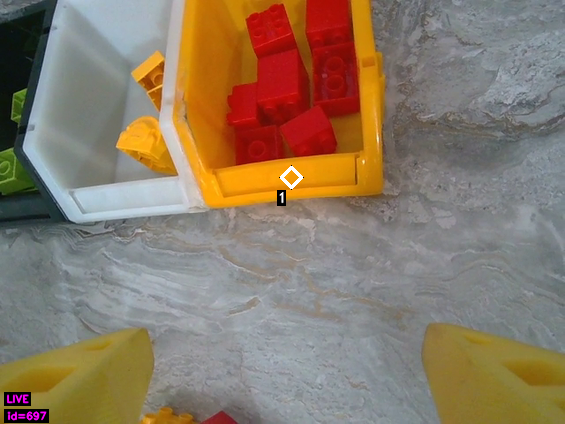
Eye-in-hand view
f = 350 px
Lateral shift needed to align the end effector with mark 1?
right: 0.005 m

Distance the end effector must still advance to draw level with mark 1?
0.138 m

